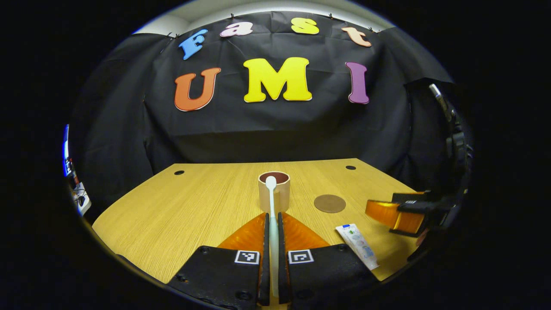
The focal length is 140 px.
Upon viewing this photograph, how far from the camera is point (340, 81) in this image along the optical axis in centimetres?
57.3

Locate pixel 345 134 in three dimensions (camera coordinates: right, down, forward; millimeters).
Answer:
(399, -145, 676)

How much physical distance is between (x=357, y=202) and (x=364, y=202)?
0.022 meters

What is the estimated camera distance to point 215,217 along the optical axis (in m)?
0.284

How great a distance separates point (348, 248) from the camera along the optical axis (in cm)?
6.5

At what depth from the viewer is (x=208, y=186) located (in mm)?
439

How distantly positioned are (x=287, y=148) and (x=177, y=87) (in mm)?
764

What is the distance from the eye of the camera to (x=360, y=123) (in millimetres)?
655

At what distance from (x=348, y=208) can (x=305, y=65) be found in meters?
0.759

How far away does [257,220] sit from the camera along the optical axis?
0.134 metres

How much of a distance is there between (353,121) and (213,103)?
758 millimetres

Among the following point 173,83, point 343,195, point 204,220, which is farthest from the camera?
point 173,83

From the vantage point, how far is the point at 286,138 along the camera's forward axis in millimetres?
667

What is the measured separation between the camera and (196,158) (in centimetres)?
68.3

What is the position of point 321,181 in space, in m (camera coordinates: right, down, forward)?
(0.173, 0.097, 0.464)

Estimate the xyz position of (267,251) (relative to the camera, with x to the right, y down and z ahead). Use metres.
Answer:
(-0.004, 0.077, 0.079)

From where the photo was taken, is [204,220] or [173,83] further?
[173,83]

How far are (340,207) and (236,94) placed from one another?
2.241 feet

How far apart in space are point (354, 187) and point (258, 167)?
1.360 feet

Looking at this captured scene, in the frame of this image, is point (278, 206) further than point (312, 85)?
No

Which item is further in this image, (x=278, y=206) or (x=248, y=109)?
(x=248, y=109)

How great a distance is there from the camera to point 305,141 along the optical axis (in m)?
0.677

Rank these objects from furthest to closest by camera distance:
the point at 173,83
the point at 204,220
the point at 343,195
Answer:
the point at 173,83 > the point at 343,195 > the point at 204,220
